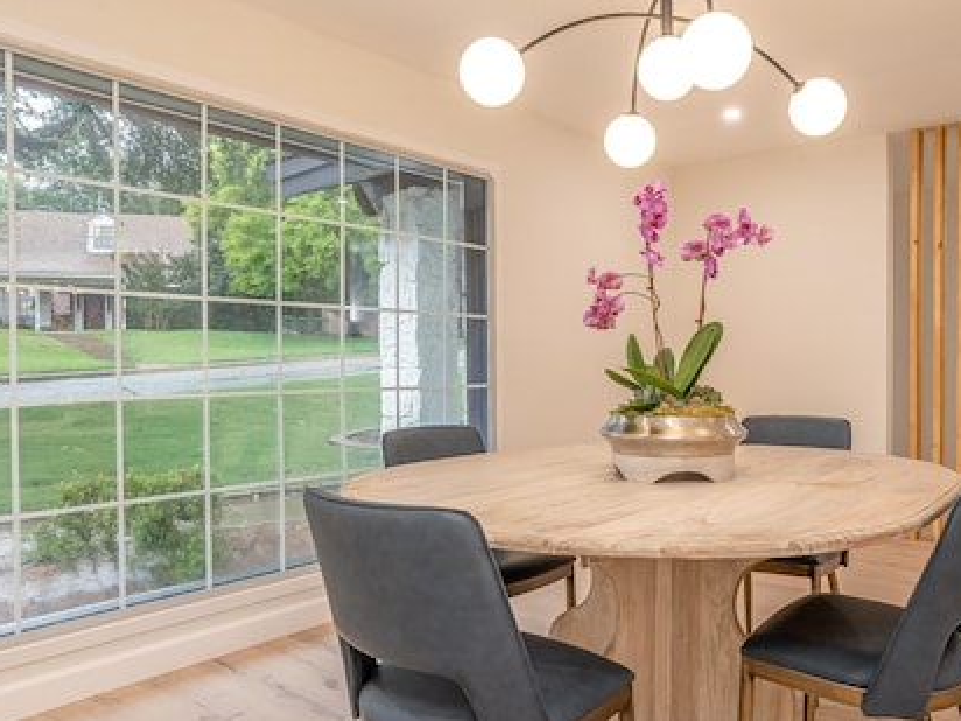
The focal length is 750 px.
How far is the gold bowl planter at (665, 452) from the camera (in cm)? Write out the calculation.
Edges: (602, 437), (744, 434)
Physical size ≈ 34.5 cm
Size in the image = √((744 − 602)² + (437 − 434)²) = 142 px
Depth = focal length × physical size ÷ size in the image = 750 × 34.5 ÷ 142 = 182.2 cm
